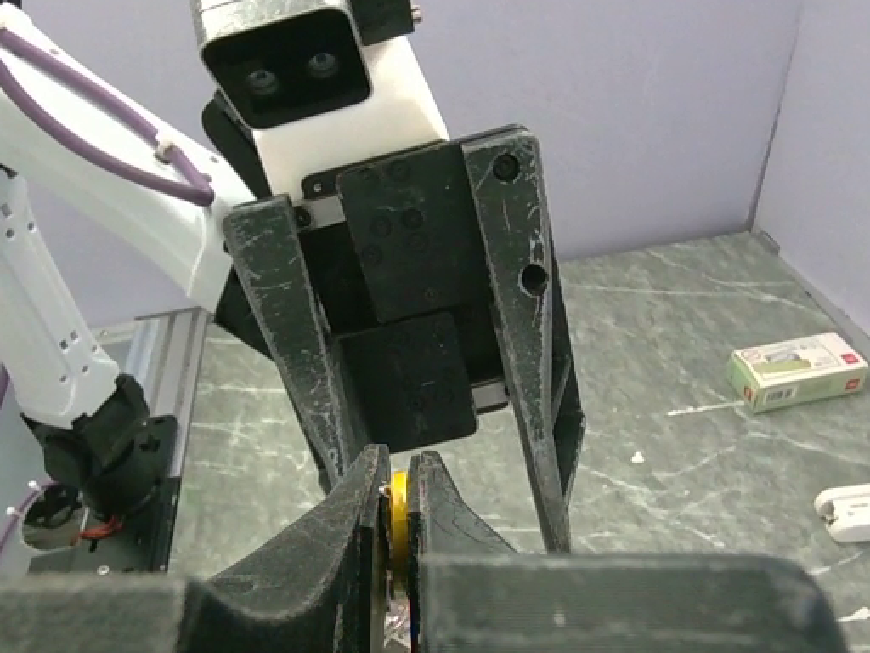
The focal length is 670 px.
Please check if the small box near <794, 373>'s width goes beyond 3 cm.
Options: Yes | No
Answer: Yes
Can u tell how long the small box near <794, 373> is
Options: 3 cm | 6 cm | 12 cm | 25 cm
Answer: 12 cm
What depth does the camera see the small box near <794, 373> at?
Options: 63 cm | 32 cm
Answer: 63 cm
